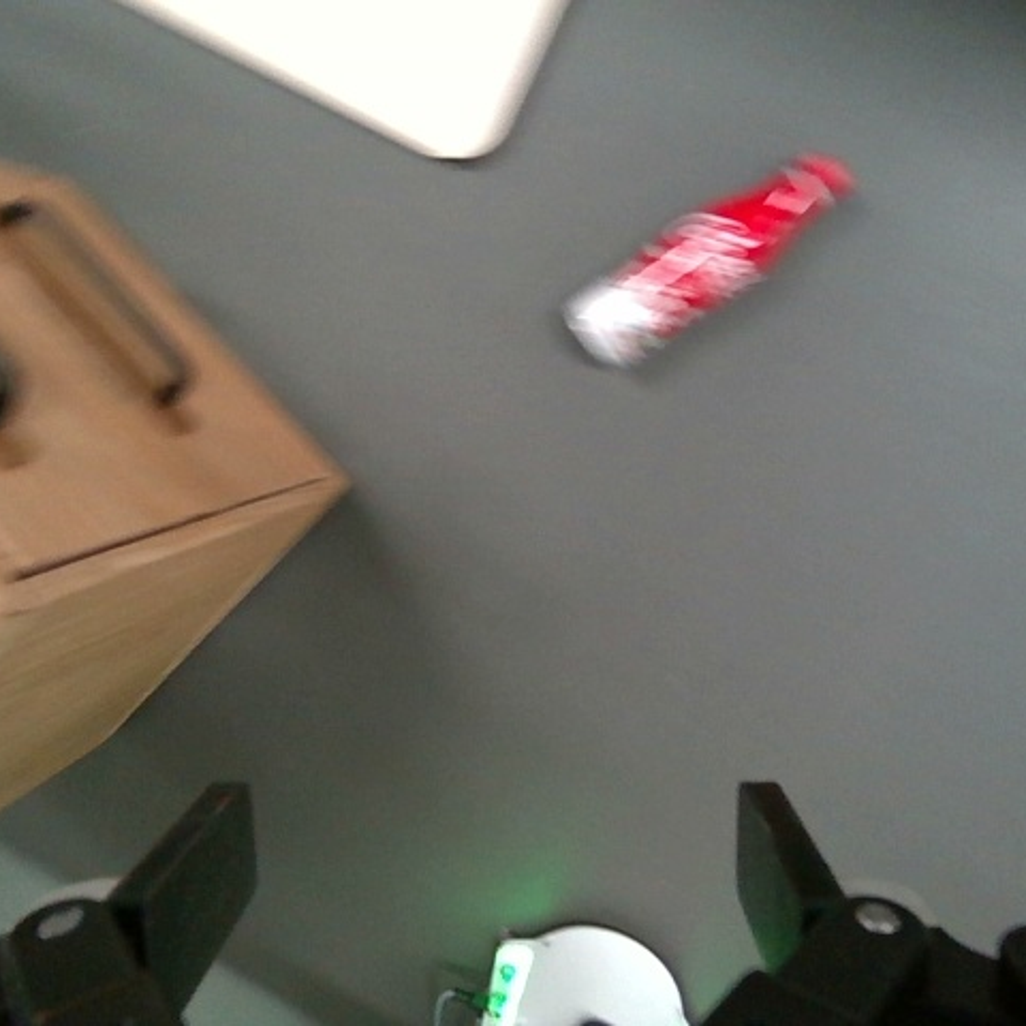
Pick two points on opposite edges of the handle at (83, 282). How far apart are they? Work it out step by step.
True size ≈ 16.9 cm
Edge pixels: (10, 204), (184, 389)
Size in the image = sqrt((184 - 10)^2 + (389 - 204)^2) = 254 px
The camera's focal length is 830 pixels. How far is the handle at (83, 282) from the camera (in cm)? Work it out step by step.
Depth = focal length * true size / size in the image = 830 * 16.9 / 254 = 55.2 cm
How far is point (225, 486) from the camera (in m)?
0.537
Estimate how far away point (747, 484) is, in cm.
59.9
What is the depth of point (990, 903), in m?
0.638
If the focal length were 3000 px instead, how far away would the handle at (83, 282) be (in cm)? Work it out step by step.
Depth = focal length * true size / size in the image = 3000 * 16.9 / 254 = 199.6 cm
